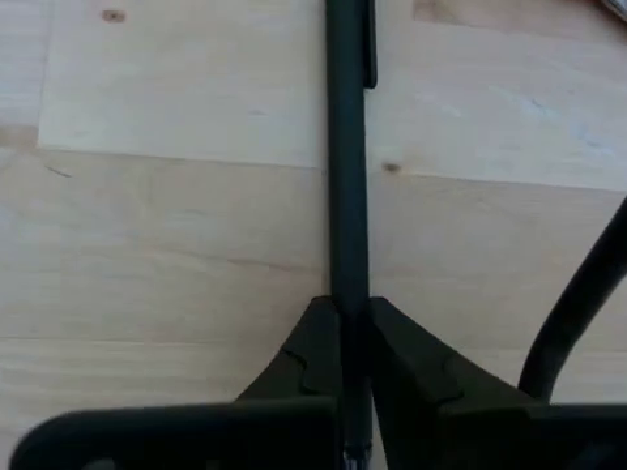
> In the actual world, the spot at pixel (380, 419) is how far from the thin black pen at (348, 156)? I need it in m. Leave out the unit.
0.058
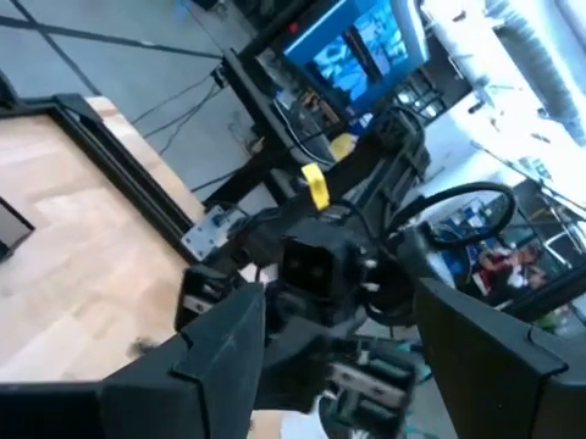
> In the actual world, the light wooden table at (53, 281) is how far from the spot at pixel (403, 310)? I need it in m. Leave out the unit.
0.386
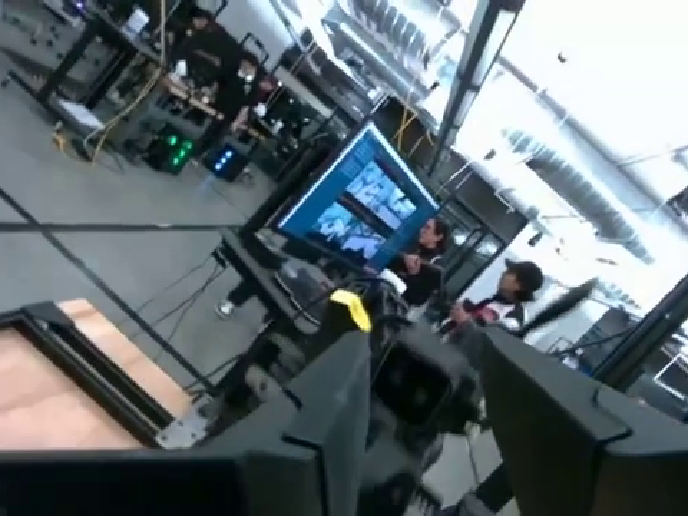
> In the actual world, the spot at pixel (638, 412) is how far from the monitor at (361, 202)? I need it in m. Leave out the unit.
1.461
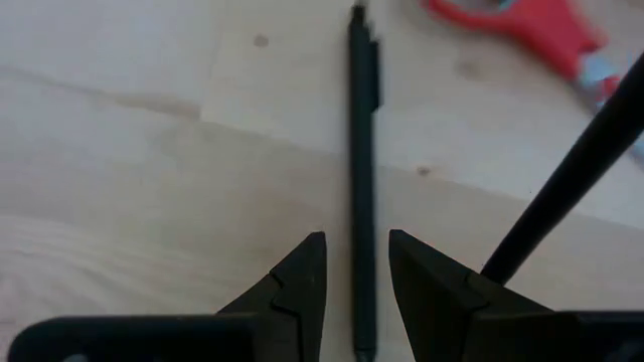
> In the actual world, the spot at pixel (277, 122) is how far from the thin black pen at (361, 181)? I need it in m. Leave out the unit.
0.040
